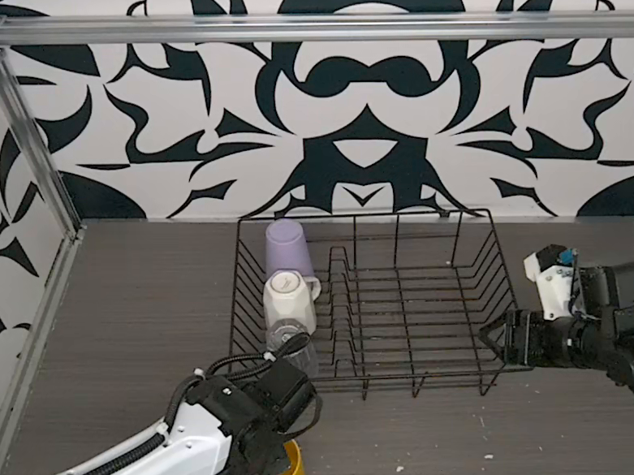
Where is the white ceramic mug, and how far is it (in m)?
(286, 293), 0.951 m
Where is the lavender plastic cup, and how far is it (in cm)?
(286, 240), 99.5 cm
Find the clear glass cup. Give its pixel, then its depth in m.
(278, 331), 0.939 m
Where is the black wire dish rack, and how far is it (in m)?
(407, 301), 1.080 m
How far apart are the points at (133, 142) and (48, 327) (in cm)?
37.3
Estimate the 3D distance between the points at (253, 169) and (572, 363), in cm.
72.3
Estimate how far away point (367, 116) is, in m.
1.107
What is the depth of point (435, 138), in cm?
114.0
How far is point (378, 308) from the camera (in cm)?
107.9
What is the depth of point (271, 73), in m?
1.040
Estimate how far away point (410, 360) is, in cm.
100.7
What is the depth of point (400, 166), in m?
1.187
